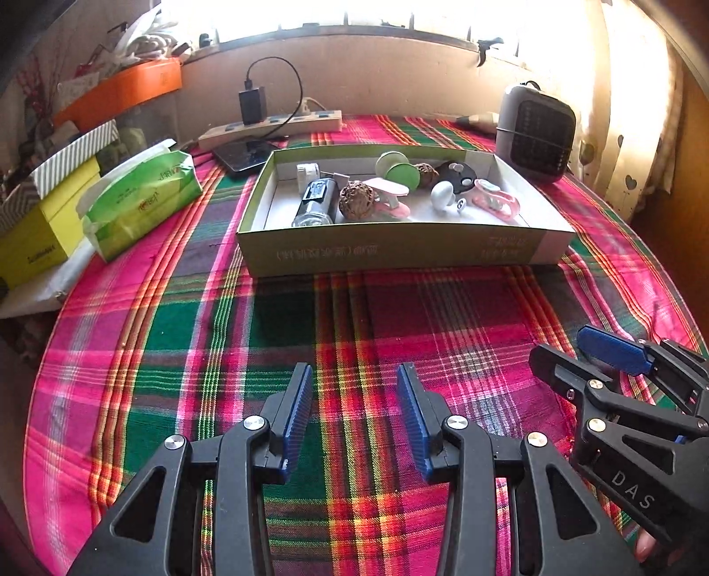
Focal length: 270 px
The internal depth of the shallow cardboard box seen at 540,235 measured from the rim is 3.4cm.
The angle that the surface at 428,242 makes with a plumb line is 0°.
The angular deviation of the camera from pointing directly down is 42°.
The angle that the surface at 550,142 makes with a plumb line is 8°.
